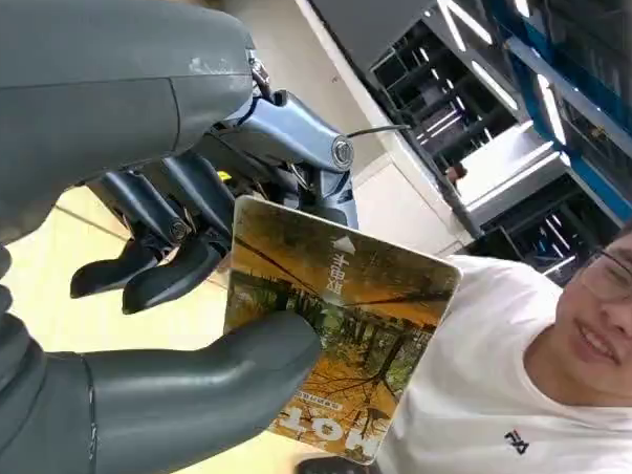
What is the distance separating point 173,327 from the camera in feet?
1.331

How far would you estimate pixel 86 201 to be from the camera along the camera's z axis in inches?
15.80

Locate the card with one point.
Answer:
(340, 328)

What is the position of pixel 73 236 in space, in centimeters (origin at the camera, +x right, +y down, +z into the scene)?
(-19.7, 0.0, 36.5)

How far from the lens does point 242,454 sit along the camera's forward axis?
0.390 meters

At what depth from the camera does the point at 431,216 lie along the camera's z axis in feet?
1.714

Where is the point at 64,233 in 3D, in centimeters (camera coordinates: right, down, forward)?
(-20.1, -0.3, 35.9)

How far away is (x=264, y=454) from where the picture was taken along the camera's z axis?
0.413 meters

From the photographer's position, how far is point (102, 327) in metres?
0.339

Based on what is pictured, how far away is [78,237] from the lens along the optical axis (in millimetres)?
370

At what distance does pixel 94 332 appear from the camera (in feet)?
1.085
